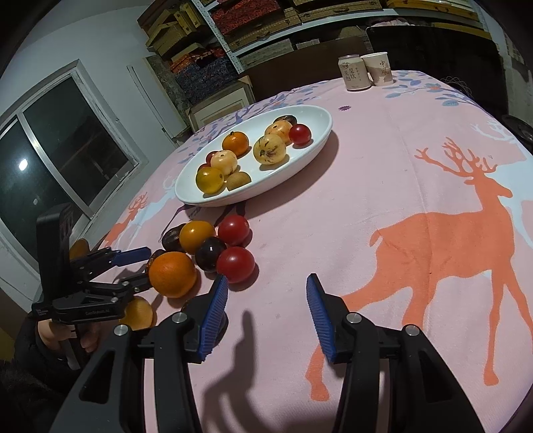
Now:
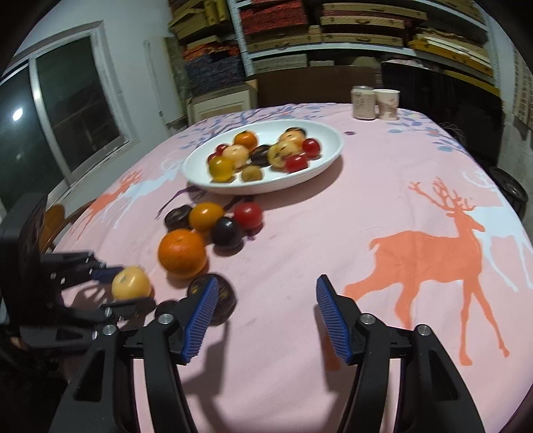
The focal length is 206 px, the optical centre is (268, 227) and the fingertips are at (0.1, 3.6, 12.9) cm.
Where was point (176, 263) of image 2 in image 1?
[171, 285]
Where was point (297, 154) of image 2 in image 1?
[284, 146]
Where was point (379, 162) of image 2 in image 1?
[378, 133]
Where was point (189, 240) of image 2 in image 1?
[179, 261]
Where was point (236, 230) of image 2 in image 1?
[221, 247]
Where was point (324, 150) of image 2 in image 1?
[313, 134]
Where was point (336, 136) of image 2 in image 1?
[324, 115]
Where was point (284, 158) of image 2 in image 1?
[271, 154]
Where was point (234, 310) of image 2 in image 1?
[226, 331]
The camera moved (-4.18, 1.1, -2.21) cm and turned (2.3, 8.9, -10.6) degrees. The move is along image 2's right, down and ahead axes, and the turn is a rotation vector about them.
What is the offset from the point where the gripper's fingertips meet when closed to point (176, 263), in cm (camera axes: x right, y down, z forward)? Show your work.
Same point in image 1: (171, 285)
Lens distortion: too large to triangulate
Depth ~ 16.1 cm
Right of the camera ~ -7.8 cm
Down from the camera ~ 3.1 cm
From the fingertips = (right, down, depth) - fingertips = (-7.8, 3.1, 16.1) - (0.1, 3.6, 12.9) = (-7.9, -0.5, 3.2) cm
Is that point where the fingertips would close? no
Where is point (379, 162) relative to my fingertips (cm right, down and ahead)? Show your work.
Same point in image 1: (378, 133)
Lens distortion: too large to triangulate
Depth ~ 27.0 cm
Right of the camera ~ 17.0 cm
Down from the camera ~ -9.9 cm
From the fingertips = (right, down, depth) - fingertips = (17.0, -9.9, 27.0) - (0.1, 3.6, 12.9) = (16.9, -13.5, 14.1) cm
Is that point where the fingertips would close? no
